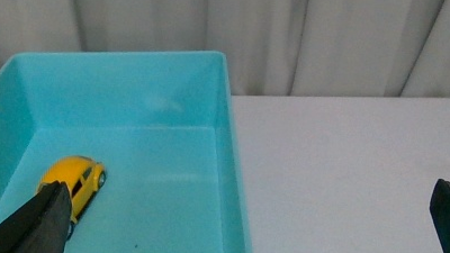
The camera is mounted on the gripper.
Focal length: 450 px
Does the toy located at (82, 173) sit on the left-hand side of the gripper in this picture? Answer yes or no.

Yes

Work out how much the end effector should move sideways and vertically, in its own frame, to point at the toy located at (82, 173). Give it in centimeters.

Left: 11.9 cm, down: 20.3 cm

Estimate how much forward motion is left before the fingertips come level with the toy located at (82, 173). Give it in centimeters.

24.2 cm

